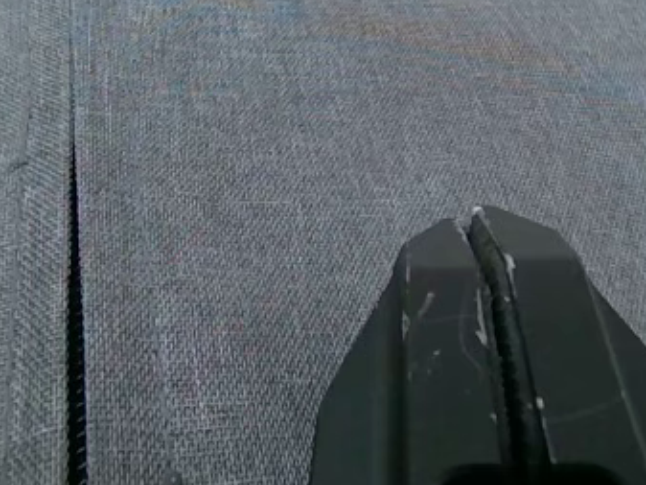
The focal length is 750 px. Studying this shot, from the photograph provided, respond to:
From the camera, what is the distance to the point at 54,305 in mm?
89

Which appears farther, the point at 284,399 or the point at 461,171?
the point at 461,171

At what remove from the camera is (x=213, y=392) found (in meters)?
0.086

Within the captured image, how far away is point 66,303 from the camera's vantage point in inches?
3.55

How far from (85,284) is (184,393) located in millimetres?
18

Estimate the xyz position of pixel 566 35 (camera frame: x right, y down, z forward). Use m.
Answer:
(0.050, -0.042, 0.147)

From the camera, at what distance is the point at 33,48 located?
0.121 m

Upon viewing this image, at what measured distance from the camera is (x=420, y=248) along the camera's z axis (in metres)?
0.076

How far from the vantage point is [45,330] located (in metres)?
0.087

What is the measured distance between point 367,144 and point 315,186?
1.3 centimetres

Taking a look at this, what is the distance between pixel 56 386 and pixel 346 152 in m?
0.052

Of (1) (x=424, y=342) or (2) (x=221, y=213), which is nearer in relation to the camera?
(1) (x=424, y=342)

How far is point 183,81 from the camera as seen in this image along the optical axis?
11.8 centimetres

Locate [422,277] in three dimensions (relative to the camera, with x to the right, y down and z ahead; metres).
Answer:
(0.010, 0.003, 0.072)

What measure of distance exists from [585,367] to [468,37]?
91mm

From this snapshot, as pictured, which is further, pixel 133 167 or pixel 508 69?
pixel 508 69

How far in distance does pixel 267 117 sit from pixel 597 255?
0.054 m

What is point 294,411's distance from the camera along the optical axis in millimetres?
86

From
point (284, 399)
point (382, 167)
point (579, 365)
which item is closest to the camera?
point (579, 365)

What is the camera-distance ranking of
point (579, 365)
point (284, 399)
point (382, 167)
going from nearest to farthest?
point (579, 365)
point (284, 399)
point (382, 167)

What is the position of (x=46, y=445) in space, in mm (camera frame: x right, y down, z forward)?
(-27, 20, 80)

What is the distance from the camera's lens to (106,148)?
0.349ft
